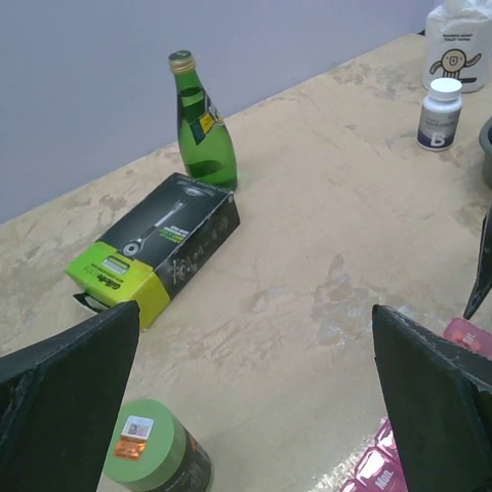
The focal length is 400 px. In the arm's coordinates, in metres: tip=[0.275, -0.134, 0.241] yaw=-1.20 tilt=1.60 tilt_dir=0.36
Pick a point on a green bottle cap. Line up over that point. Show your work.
Green bottle cap: at (148, 445)
Spot straight below the gripper: (306, 479)
Gap right in the picture ≈ -0.088 m
Gap up in the picture ≈ -0.005 m (measured parallel to the ground, though from here the point appears above the landing spot)
Picture right, in the arm's axes = (cos(yaw), sin(yaw)) = (cos(-1.20), sin(-1.20)) = (0.362, -0.932)
Picture up, in the arm's axes = (-sin(yaw), cos(yaw)) = (0.932, 0.362)
Move = gap right · picture right + gap up · picture up = -0.088 · (0.362, -0.932) + (-0.005) · (0.932, 0.362) = (-0.037, 0.080) m
New position = tip + move = (0.275, -0.134) + (-0.037, 0.080) = (0.238, -0.054) m
Length of the move = √((-0.037)² + 0.080²) = 0.088 m
Lined up before the move (within 0.02 m)? 0.088 ≥ 0.02, so no
